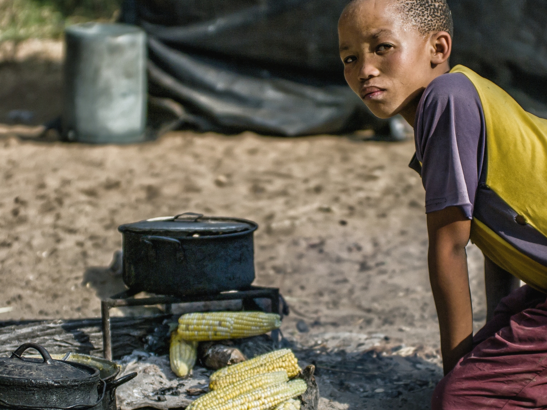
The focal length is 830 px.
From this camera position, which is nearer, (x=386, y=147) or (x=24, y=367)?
(x=24, y=367)

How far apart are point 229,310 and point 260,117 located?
4058 millimetres

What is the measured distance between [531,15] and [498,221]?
4.89 meters

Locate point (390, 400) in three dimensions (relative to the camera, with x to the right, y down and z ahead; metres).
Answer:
(0.52, 0.87, 3.64)

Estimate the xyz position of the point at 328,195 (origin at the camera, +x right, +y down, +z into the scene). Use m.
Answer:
(0.42, -0.07, 6.32)

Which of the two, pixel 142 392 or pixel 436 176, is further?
pixel 142 392

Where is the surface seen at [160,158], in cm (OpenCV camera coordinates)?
(-97, -40, 728)

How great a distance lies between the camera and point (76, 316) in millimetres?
4727

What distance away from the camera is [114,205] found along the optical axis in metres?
6.16

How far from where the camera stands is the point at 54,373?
264 centimetres

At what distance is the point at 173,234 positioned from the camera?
3781 mm

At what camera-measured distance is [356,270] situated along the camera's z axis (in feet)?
17.3

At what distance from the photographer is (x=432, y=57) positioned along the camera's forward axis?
308cm

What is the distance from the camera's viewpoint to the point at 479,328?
14.4 feet

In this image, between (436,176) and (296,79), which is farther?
(296,79)

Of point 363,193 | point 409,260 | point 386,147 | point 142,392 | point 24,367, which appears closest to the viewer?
point 24,367

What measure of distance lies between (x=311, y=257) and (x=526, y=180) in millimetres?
2618

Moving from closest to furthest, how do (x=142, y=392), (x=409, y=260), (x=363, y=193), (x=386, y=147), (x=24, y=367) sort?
(x=24, y=367)
(x=142, y=392)
(x=409, y=260)
(x=363, y=193)
(x=386, y=147)

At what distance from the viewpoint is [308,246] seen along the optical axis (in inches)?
218

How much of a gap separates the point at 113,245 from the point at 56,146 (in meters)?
2.52

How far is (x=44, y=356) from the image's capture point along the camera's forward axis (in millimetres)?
2668

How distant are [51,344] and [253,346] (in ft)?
2.92

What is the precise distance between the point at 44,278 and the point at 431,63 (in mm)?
3018
